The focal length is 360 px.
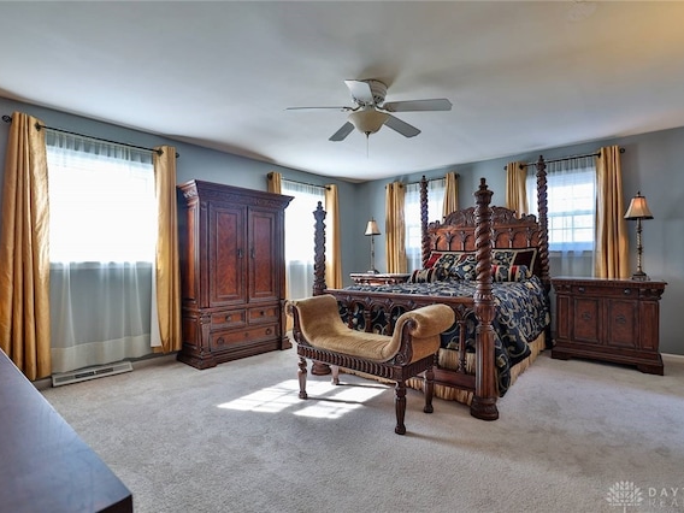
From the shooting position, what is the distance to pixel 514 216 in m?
4.60

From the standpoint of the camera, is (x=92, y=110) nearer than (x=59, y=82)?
No

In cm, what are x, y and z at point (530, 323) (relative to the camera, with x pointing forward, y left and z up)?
(345, -186, -66)

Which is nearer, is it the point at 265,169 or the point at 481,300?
the point at 481,300

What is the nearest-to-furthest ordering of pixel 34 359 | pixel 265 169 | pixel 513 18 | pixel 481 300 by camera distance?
pixel 513 18 → pixel 481 300 → pixel 34 359 → pixel 265 169

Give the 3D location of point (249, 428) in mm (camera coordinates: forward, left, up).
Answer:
(2436, 613, -1152)

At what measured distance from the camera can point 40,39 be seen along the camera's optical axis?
2.28 metres

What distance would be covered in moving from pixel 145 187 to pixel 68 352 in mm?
1770

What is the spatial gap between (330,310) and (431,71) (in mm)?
2019

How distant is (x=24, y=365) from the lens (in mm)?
3153

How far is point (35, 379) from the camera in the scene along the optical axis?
3.24 m

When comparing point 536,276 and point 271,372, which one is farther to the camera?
point 536,276

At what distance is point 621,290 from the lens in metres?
3.44

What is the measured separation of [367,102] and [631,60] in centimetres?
185

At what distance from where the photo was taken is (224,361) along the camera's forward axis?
4.03 metres

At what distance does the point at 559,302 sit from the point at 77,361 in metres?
4.90

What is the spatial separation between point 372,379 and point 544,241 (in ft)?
9.05

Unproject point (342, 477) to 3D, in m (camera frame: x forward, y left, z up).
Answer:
(1.85, -0.01, -1.14)

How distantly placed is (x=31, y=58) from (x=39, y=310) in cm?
200

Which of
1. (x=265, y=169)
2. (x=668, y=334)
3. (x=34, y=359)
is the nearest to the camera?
(x=34, y=359)

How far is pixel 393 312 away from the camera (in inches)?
120

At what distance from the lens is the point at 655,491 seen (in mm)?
1648

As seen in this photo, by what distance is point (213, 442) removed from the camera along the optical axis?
2.26 meters
